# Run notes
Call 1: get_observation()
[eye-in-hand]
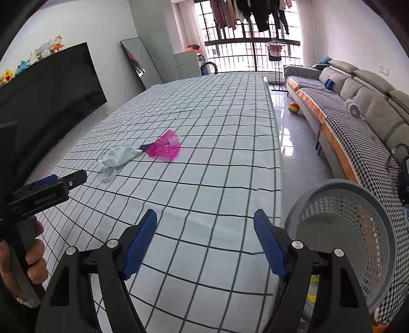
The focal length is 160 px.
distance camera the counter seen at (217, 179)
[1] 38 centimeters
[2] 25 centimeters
[2]
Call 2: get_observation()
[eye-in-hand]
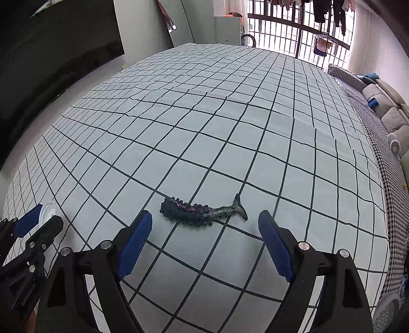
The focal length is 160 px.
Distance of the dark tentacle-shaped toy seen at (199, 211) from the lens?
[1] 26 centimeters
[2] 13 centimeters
[2]
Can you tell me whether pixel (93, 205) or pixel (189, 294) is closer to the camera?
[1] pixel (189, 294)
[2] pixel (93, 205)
[1]
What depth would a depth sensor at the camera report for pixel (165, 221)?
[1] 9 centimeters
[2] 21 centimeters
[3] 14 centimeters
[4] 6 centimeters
[3]
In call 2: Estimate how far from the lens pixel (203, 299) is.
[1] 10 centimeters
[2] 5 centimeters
[1]
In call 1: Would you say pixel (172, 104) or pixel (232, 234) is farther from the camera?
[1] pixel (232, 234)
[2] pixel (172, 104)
[2]
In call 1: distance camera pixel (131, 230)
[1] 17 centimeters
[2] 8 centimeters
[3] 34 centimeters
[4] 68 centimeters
[2]
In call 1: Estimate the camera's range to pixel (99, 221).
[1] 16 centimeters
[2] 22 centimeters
[2]
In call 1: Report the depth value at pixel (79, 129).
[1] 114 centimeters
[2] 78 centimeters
[1]
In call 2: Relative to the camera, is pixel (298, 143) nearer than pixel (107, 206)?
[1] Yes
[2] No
[2]
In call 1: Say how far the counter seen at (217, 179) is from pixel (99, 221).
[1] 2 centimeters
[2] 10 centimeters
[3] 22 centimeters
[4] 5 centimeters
[3]
